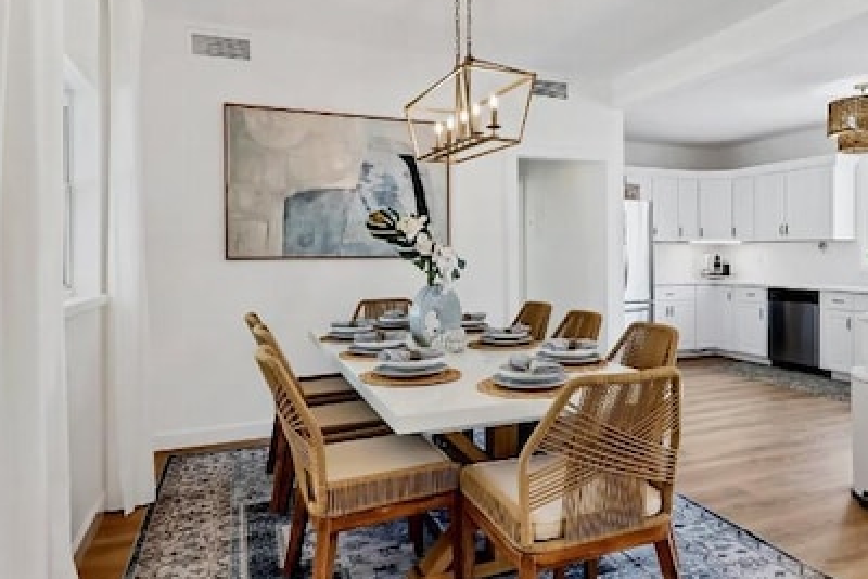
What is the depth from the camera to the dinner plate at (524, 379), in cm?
204.9
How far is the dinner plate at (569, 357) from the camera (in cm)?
253.3
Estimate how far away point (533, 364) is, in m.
2.23
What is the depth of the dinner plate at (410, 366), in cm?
226.2
